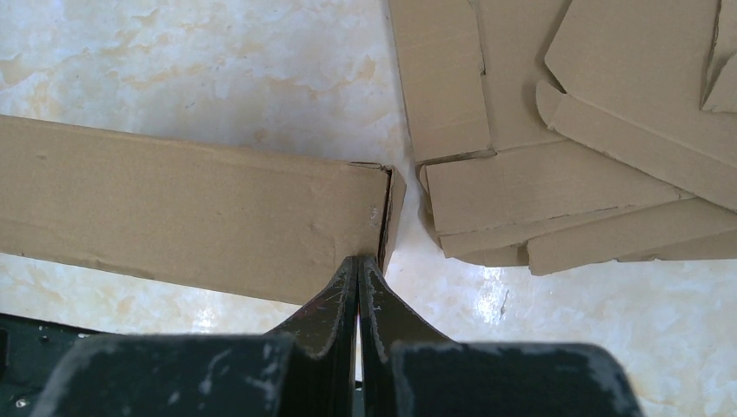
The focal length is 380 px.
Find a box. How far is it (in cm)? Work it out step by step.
Location: (239, 221)
Edge pixels: (185, 284), (203, 144)
Span in pixels = sqrt((203 - 185)**2 + (284 - 144)**2) = 141 px
Physical span ~ 5.8 cm
Distance = focal length * physical span / span in pixels = 380 * 5.8 / 141 = 15.6 cm
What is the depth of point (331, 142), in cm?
33.3
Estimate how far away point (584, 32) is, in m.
0.272
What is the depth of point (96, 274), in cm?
36.3
